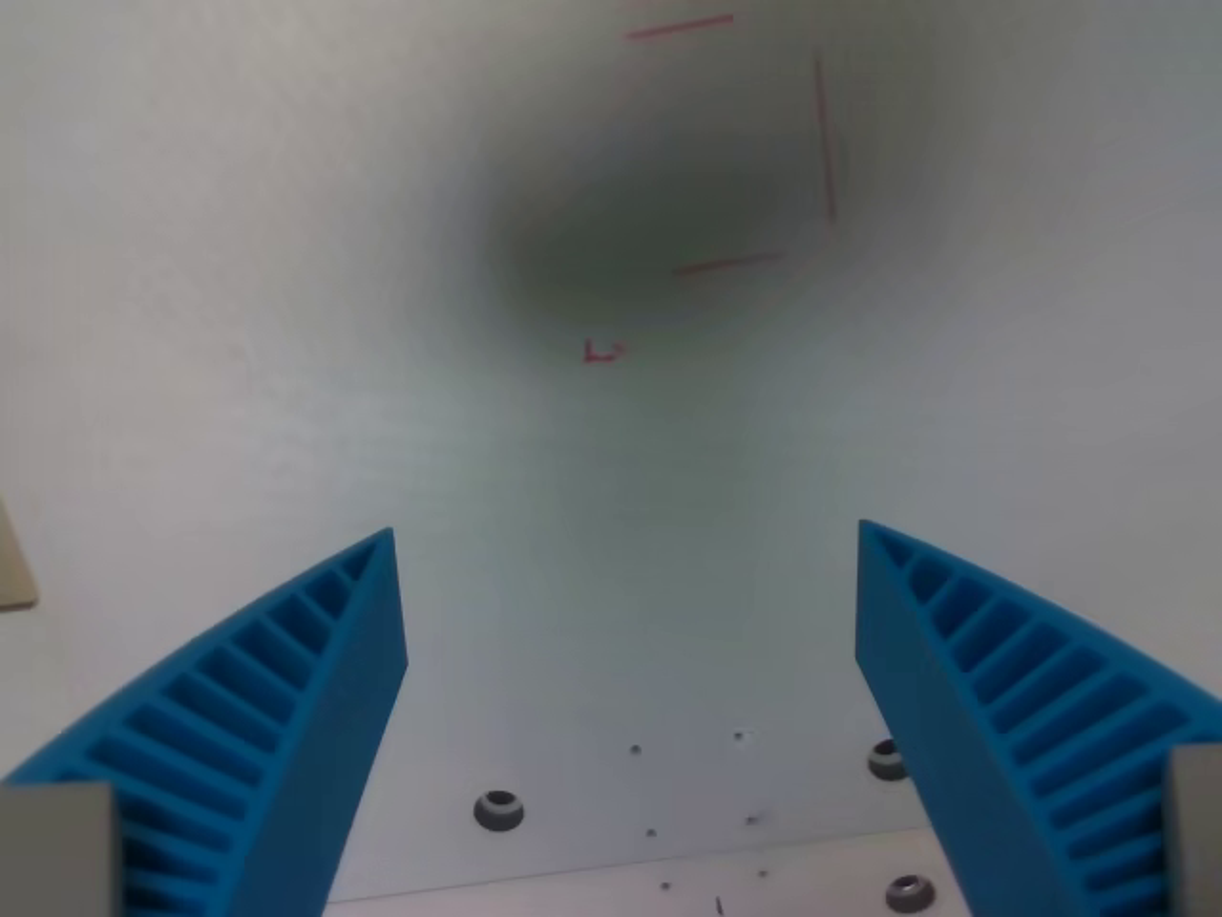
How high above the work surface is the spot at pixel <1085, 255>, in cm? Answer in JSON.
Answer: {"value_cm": 0.0}
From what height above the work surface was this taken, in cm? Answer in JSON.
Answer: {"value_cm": 33.8}
